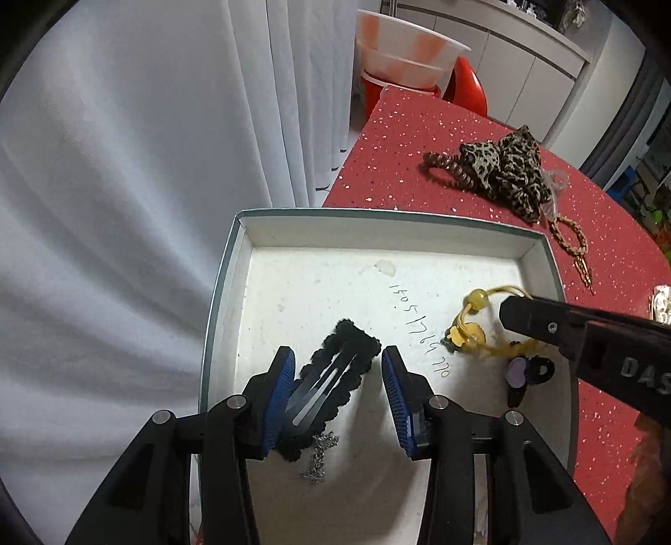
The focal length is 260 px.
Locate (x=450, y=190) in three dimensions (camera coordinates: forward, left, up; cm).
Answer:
(19.8, -9.7, 8.3)

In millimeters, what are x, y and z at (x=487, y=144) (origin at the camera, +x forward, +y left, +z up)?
(186, -140, 132)

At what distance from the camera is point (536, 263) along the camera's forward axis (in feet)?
0.486

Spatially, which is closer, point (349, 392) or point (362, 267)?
point (349, 392)

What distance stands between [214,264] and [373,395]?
36.2 cm

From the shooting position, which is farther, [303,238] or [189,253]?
[189,253]

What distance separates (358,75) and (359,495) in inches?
47.01

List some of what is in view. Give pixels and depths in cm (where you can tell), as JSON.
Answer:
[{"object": "black scalloped hair clip", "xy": [335, 379], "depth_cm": 12.8}, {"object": "white open box", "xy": [436, 239], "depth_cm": 15.5}, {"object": "small silver chain", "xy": [318, 457]}, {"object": "yellow beaded hair tie", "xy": [471, 328]}, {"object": "purple-and-black hair tie", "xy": [524, 372]}, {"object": "white curtain", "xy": [146, 167], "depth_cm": 19.1}]

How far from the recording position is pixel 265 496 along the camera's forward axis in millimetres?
105

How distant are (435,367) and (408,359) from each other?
0.057 feet

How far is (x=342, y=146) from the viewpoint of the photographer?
3.155 feet

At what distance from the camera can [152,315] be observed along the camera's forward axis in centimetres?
32.3

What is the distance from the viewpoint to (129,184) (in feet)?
0.575

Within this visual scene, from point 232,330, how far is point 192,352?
1.219ft

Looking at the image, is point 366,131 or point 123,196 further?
point 366,131

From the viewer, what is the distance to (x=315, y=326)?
0.479 feet

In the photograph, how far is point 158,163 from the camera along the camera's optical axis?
0.672ft

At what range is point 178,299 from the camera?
345mm
